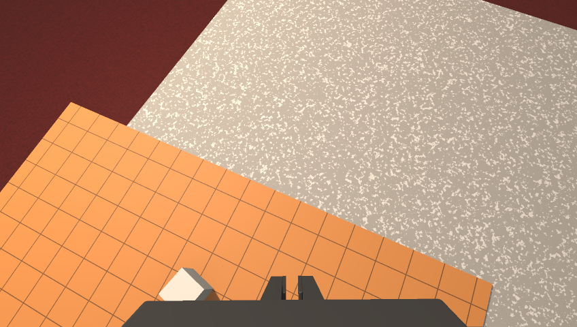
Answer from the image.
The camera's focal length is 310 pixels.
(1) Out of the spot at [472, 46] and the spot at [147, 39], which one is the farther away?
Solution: My answer is the spot at [147, 39].
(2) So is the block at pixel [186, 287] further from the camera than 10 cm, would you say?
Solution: yes
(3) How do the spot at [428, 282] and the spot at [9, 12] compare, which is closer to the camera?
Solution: The nearer one is the spot at [428, 282].
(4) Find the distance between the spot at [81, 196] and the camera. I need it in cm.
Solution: 38.2 cm or so.
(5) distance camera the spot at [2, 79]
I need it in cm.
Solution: I'd say 164.1 cm.
